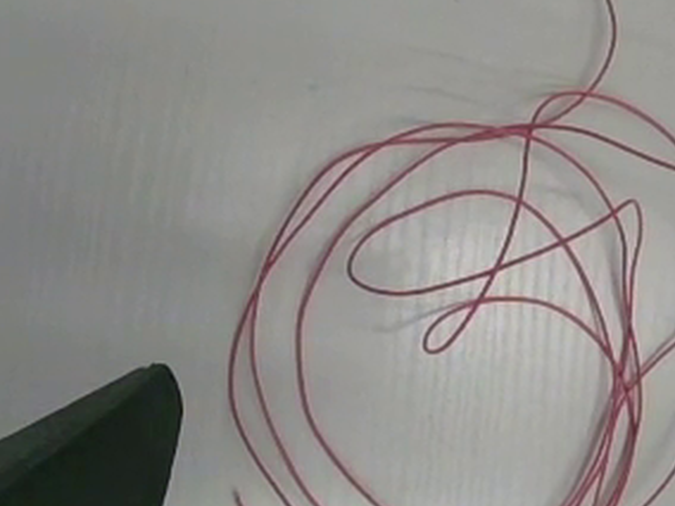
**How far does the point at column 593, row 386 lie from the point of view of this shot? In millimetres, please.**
283 mm

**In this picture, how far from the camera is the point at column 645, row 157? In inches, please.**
11.1 in

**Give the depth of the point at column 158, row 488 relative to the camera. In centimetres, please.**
14.1 cm

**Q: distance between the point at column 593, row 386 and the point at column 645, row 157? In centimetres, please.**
7.3 cm

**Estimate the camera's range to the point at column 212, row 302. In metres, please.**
0.265 m

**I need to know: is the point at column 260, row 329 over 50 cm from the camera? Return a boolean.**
False

